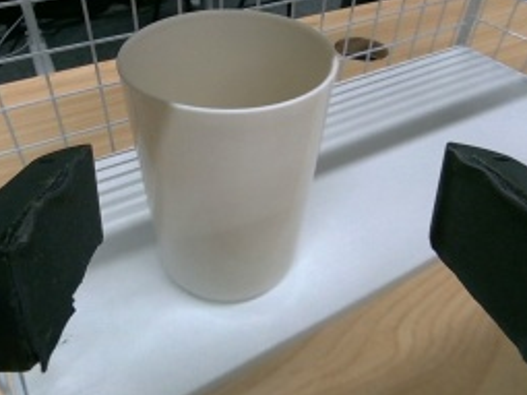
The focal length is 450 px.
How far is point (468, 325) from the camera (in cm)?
21.1
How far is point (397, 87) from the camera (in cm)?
33.9
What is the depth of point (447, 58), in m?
0.378
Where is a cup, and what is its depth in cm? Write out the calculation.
Location: (228, 71)
Opposite edges: (216, 11), (276, 284)
Size in the image = sqrt((276 - 216)^2 + (284 - 11)^2) = 280 px
Actual size: about 11.8 cm
Distance from the camera = focal length * actual size / size in the image = 450 * 11.8 / 280 = 19.0 cm
